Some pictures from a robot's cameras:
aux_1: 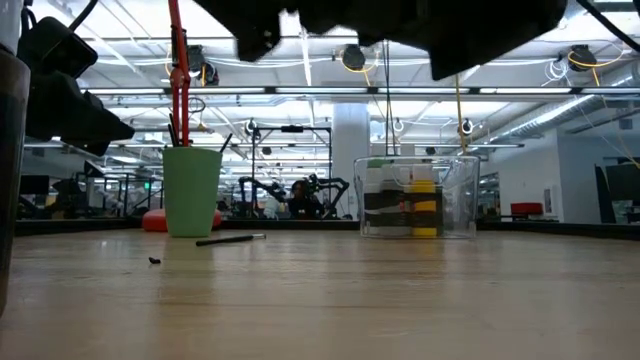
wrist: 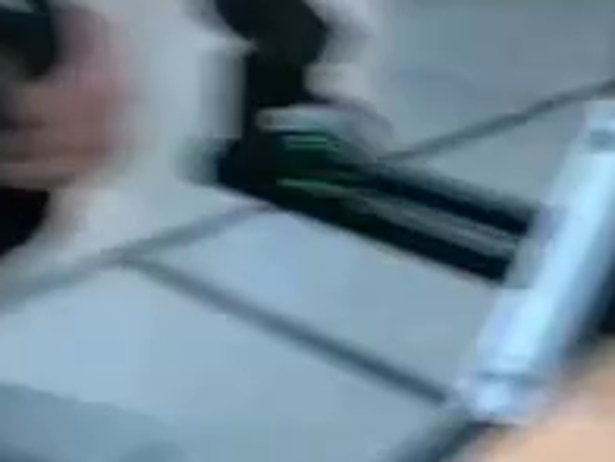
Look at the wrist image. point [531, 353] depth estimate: 16.0 inches.
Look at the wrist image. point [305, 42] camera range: 22.4 inches.
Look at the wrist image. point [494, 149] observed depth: 121.5 inches.
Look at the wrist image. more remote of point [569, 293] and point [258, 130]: Point [258, 130].
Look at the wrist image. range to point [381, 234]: 22.1 inches.
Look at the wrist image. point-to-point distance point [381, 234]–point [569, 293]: 6.5 inches.
